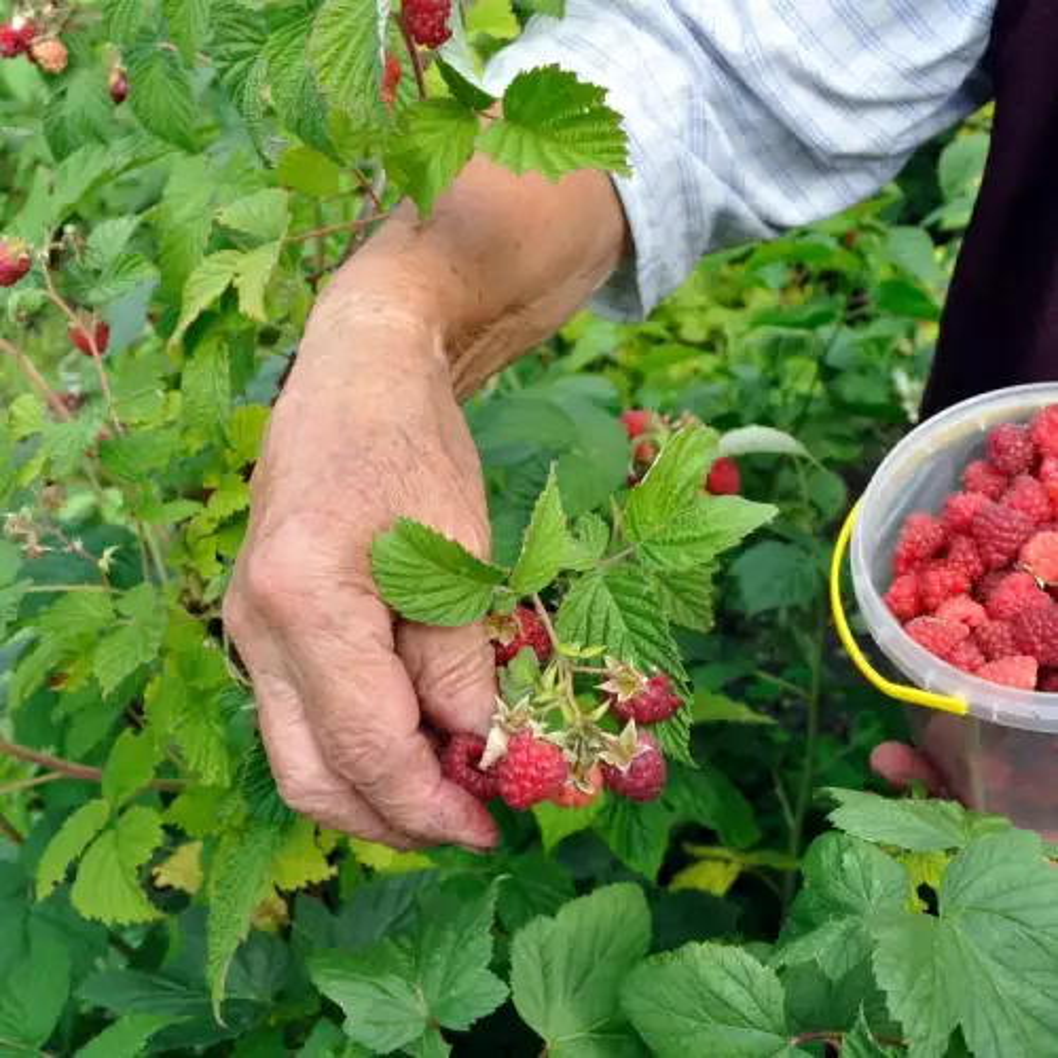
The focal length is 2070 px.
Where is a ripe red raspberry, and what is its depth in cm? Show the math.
Pixel: (530, 771)
Edges: (511, 805), (549, 743)
Apparent size = √((549 − 511)² + (805 − 743)²) = 73 px
Real size ≈ 2.0 cm
Distance = focal length × real size / apparent size = 2070 × 2.0 / 73 = 56.7 cm
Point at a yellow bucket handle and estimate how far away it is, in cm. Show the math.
Pixel: (858, 652)
Edges: (834, 544), (942, 712)
Apparent size = √((942 − 834)² + (712 − 544)²) = 200 px
Real size ≈ 6.1 cm
Distance = focal length × real size / apparent size = 2070 × 6.1 / 200 = 63.1 cm
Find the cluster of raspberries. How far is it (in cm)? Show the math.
Pixel: (563, 752)
Edges: (443, 748), (676, 712)
Apparent size = √((676 − 443)² + (748 − 712)²) = 236 px
Real size ≈ 6.6 cm
Distance = focal length × real size / apparent size = 2070 × 6.6 / 236 = 57.9 cm
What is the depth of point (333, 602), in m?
0.579
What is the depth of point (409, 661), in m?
0.604
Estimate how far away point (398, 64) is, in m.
0.602
